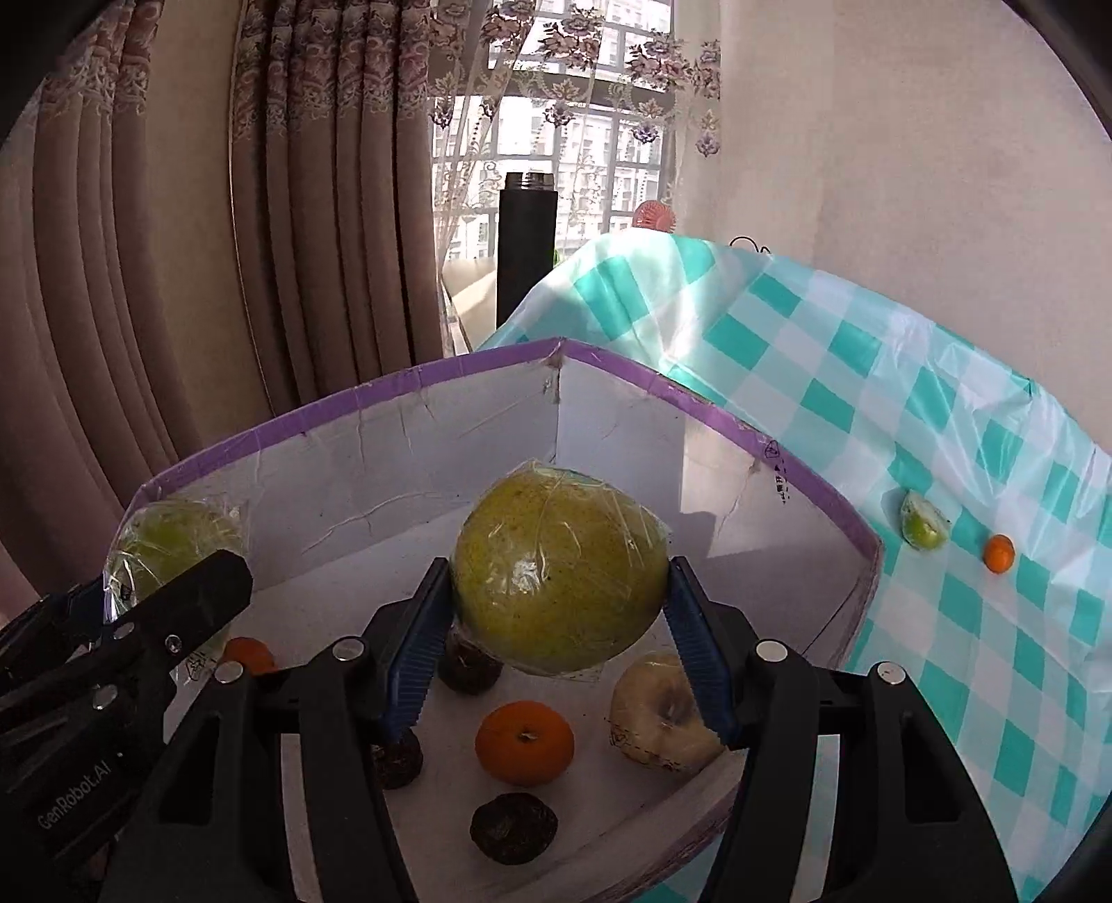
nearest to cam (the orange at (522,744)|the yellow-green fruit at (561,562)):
the yellow-green fruit
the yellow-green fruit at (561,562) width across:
6 cm
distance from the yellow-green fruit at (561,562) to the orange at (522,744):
12 cm
